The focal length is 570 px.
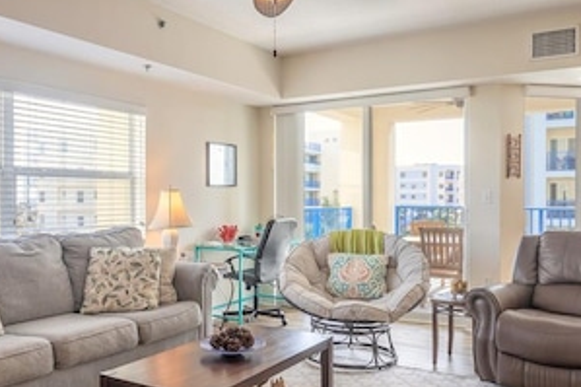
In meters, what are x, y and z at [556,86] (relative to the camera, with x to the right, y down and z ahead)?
(2.39, -0.97, 5.32)

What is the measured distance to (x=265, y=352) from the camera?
2750 millimetres

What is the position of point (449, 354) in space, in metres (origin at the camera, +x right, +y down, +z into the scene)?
(1.17, 1.19, 4.30)

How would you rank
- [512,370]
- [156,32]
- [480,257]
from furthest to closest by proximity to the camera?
[480,257] → [156,32] → [512,370]

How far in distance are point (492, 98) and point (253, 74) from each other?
219cm

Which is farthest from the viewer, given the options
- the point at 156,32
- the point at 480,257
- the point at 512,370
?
the point at 480,257

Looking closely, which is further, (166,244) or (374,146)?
(374,146)

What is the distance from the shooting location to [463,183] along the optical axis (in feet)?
17.9

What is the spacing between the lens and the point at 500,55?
4828 millimetres

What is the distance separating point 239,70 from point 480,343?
10.2 feet

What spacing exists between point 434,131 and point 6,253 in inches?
164

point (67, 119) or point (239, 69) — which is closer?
point (67, 119)

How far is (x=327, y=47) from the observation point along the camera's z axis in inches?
222

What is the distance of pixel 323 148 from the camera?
6429 millimetres

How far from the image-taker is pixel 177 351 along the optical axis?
2.77 metres

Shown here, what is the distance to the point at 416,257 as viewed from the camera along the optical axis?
4.42 m

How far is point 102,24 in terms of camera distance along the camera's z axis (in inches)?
150

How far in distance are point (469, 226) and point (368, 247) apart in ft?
3.91

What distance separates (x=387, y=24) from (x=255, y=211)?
99.8 inches

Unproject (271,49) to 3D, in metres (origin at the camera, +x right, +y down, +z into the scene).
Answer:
(-0.21, -1.44, 5.73)

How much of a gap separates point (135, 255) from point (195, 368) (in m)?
1.47

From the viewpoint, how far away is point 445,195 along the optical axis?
5761 millimetres

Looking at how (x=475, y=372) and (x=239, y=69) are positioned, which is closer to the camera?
(x=475, y=372)
